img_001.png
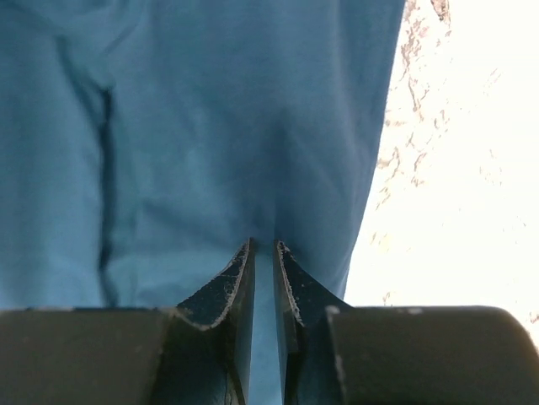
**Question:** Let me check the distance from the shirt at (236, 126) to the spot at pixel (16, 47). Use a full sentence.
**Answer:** The Euclidean distance from the shirt at (236, 126) to the spot at pixel (16, 47) measures 9.5 centimetres.

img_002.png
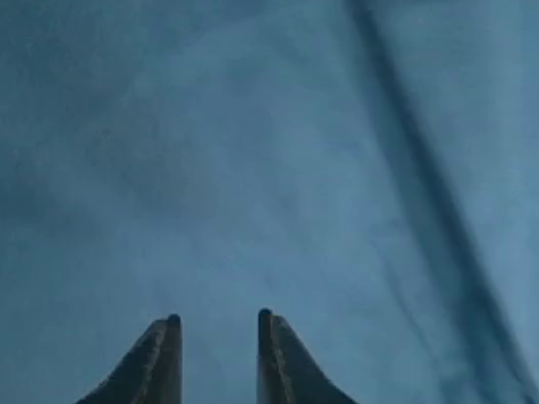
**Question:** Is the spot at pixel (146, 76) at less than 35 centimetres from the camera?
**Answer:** Yes.

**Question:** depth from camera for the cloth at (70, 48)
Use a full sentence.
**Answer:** Looking through the camera, the cloth at (70, 48) is about 14.4 centimetres away.

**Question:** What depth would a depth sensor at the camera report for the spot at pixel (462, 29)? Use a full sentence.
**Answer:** The distance from the camera to the spot at pixel (462, 29) is 19.0 centimetres.

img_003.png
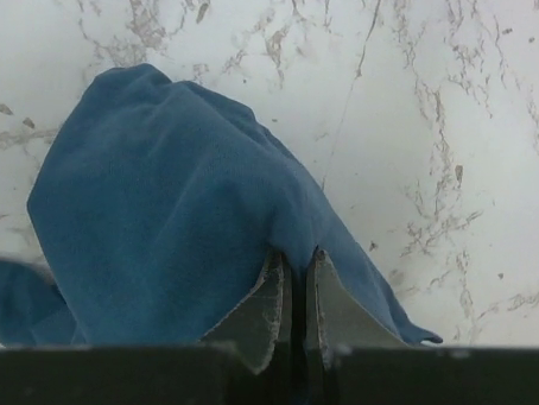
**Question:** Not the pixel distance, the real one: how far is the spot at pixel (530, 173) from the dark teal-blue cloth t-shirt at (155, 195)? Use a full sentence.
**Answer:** Between the spot at pixel (530, 173) and the dark teal-blue cloth t-shirt at (155, 195), the distance is 35.4 centimetres.

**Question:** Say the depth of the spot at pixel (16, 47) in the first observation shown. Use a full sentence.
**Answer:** The z-distance from the camera to the spot at pixel (16, 47) in the first observation shown is 13.4 centimetres.

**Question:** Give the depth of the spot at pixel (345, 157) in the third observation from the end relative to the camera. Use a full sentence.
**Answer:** Looking through the camera, the spot at pixel (345, 157) in the third observation from the end is about 14.1 centimetres away.

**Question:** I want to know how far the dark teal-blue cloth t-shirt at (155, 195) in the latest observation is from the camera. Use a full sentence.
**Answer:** The dark teal-blue cloth t-shirt at (155, 195) in the latest observation appears at a camera distance of 17.9 centimetres.

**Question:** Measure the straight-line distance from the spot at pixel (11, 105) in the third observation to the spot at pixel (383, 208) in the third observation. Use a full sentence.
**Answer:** Measured point to point, the spot at pixel (11, 105) in the third observation and the spot at pixel (383, 208) in the third observation are 29.0 centimetres apart.

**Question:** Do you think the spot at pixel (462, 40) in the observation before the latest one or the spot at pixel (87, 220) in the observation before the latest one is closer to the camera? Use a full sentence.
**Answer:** Looking at the spot at pixel (462, 40) in the observation before the latest one and the spot at pixel (87, 220) in the observation before the latest one, what sits nearer the lens is the spot at pixel (87, 220) in the observation before the latest one.

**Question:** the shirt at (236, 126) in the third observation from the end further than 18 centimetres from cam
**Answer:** No.

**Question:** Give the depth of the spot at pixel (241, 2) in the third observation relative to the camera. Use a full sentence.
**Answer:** Relative to the camera, the spot at pixel (241, 2) in the third observation sits at a depth of 37.4 centimetres.

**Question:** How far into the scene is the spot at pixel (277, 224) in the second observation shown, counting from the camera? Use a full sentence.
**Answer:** The spot at pixel (277, 224) in the second observation shown sits 19.0 centimetres from the camera.

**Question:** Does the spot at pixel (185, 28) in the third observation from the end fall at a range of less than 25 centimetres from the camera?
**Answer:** Yes.

